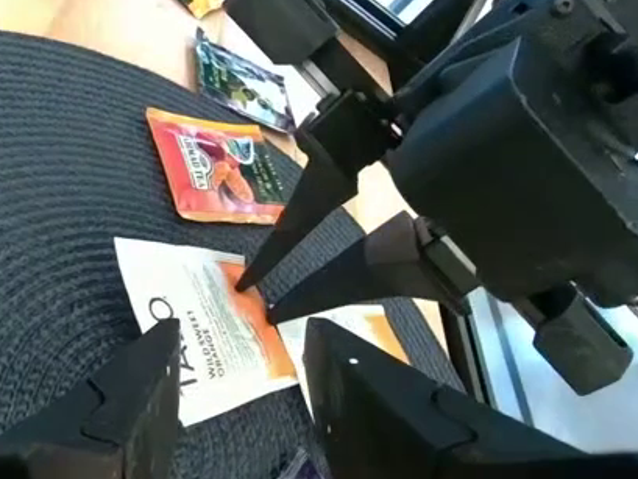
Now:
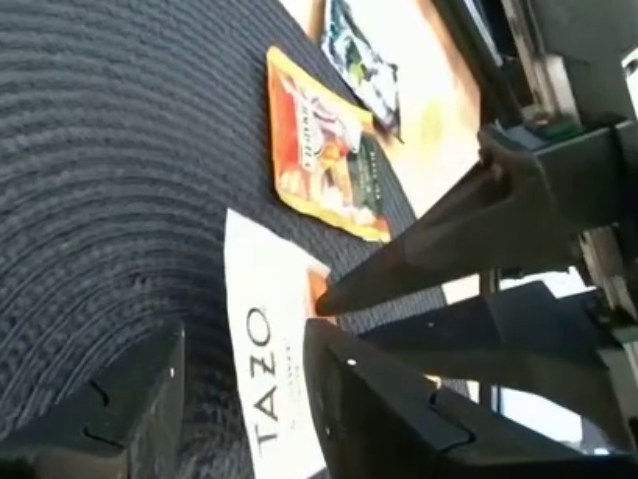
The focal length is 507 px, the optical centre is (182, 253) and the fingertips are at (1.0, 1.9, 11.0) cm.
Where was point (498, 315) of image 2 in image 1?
[367, 250]
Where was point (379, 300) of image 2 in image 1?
[269, 267]
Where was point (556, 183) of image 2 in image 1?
[326, 143]
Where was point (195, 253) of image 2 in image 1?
[116, 276]
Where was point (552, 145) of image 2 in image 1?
[319, 119]
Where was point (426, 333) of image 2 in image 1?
[318, 280]
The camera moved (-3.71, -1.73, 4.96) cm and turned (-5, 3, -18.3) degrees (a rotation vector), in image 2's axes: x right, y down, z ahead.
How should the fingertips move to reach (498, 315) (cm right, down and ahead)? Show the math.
Match in image 1: (367, 250)
Lens distortion: small
With the camera's turn undone = (367, 250) rotated by (5, -3, 18.3) degrees = (336, 260)
Disparity in x = 336 - 498 = -162 px
Pixels from centre = 336 - 182 = 154 px
Depth = (focal length * move right - pixels from centre * move ahead) / disparity = (507 * (-3.71) - 154 * 4.96) / (-162) = (-1880.97 - 763.84) / (-162) = -2644.81 / (-162) = 16.3 cm
Right of the camera = (x - centre x) * depth / focal length = (498 - 182) * 16.3 / 507 = 10.2 cm
Down from the camera = (y - centre y) * depth / focal length = (315 - 253) * 16.3 / 507 = 2.0 cm
Offset = (right, down, depth) - fingertips = (10.2, 2.0, 16.3) - (1.0, 1.9, 11.0) = (9.2, 0.1, 5.3) cm
If I closed now, would that point be between the fingertips? no
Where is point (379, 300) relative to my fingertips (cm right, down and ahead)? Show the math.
Match in image 1: (269, 267)
Lens distortion: small
With the camera's turn undone = (269, 267) rotated by (5, -3, 18.3) degrees = (241, 246)
Disparity in x = 241 - 379 = -138 px
Pixels from centre = 241 - 182 = 59 px
Depth = (focal length * move right - pixels from centre * move ahead) / disparity = (507 * (-3.71) - 59 * 4.96) / (-138) = (-1880.97 - 292.64) / (-138) = -2173.61 / (-138) = 15.8 cm
Right of the camera = (x - centre x) * depth / focal length = (379 - 182) * 15.8 / 507 = 6.1 cm
Down from the camera = (y - centre y) * depth / focal length = (300 - 253) * 15.8 / 507 = 1.5 cm
Offset = (right, down, depth) - fingertips = (6.1, 1.5, 15.8) - (1.0, 1.9, 11.0) = (5.1, -0.4, 4.8) cm
If I closed now, would that point be between the fingertips? no
